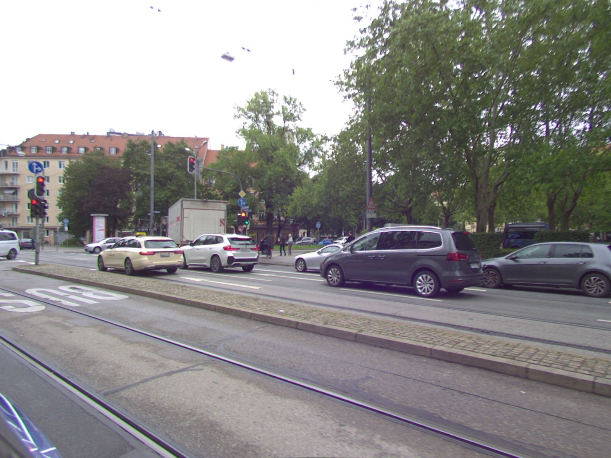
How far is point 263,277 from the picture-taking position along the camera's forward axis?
1442 cm

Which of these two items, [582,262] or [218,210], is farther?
[218,210]

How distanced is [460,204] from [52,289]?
44.6 metres

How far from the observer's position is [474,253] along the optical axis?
891 centimetres

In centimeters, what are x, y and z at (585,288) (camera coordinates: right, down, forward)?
(735, 153, 974)

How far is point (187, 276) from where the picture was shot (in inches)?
557

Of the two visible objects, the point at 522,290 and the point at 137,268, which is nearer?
the point at 522,290

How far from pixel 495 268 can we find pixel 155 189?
1989 inches

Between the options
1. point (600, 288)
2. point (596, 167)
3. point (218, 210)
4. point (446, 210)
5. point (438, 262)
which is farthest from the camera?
point (446, 210)

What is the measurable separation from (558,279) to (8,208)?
322 ft

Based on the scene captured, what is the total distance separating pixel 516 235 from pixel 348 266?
98.4 feet

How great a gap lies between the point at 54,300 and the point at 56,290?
2.21 meters

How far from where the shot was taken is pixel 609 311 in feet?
24.4

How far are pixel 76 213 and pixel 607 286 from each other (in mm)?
60613

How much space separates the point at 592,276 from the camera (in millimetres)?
9602

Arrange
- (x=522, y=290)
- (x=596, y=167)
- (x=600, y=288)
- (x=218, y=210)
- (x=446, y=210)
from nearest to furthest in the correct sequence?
(x=600, y=288) → (x=522, y=290) → (x=596, y=167) → (x=218, y=210) → (x=446, y=210)

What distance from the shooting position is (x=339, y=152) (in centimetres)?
3176

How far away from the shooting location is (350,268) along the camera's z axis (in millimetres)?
10718

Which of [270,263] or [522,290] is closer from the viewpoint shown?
[522,290]

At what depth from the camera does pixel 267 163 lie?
60413 millimetres

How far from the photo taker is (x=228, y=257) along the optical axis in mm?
15333

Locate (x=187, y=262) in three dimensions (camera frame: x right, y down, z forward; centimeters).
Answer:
(-526, 145, 1717)

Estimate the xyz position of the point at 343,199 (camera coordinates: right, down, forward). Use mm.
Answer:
(3635, -2725, 35917)
